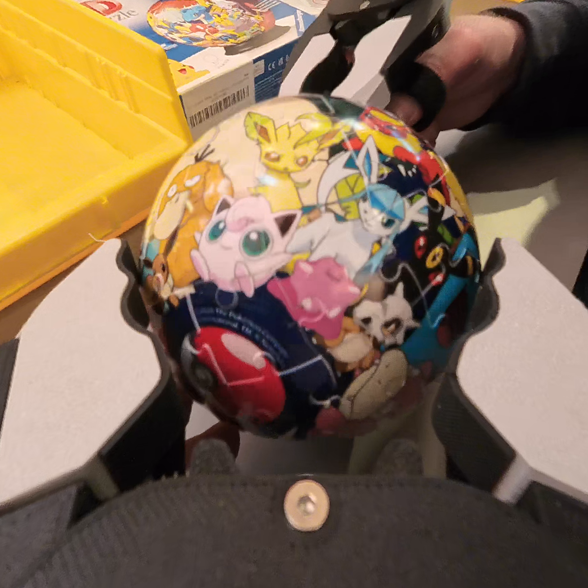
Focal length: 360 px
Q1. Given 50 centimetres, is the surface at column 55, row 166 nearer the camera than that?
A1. yes

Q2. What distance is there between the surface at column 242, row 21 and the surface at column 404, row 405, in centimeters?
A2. 37.1

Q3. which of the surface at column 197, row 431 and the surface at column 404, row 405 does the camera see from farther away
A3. surface at column 197, row 431

